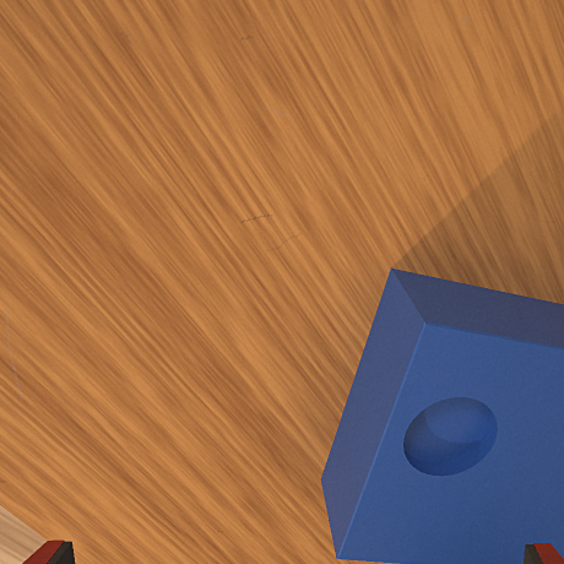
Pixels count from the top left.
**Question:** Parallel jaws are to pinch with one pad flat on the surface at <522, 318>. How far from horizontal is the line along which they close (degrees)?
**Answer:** roughly 0 degrees

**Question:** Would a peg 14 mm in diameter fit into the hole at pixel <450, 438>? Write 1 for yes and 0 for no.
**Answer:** 1

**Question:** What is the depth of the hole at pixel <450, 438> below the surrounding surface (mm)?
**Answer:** roughly 6 mm

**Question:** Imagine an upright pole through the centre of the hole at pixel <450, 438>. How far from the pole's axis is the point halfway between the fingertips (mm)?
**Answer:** roughly 55 mm

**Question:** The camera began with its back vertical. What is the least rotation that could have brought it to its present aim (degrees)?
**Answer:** roughly 67 degrees

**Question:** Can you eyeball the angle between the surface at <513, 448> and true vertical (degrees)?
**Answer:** roughly 90 degrees

